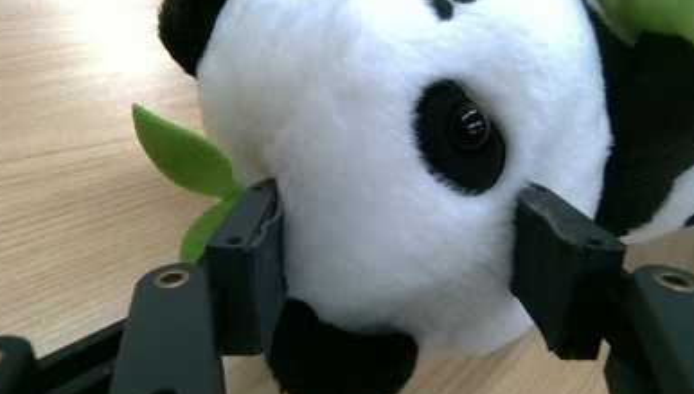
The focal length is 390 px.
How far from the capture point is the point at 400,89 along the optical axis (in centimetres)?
7.1

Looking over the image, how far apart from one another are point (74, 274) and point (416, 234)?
0.380 ft

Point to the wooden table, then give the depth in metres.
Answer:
(54, 121), 0.159 metres

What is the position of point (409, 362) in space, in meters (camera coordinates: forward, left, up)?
(0.082, -0.013, -0.035)

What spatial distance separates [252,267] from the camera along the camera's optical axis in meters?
0.07

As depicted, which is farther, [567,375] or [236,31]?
[567,375]

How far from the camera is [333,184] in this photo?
7.6 cm

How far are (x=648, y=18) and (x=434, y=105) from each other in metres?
0.07

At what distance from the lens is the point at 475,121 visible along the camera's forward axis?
0.07 meters

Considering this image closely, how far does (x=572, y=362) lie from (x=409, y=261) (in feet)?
0.43

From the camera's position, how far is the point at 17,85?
164 millimetres

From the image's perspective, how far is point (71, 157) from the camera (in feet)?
0.50

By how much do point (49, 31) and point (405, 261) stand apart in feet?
0.68

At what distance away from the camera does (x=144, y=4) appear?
21.8cm

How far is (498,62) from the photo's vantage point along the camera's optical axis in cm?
7.4

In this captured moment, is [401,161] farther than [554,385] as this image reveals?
No

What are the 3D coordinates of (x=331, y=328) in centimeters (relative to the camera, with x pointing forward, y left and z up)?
(8.2, 0.3, -2.8)

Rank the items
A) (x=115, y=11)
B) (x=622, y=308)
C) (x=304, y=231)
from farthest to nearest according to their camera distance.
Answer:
(x=115, y=11) → (x=304, y=231) → (x=622, y=308)
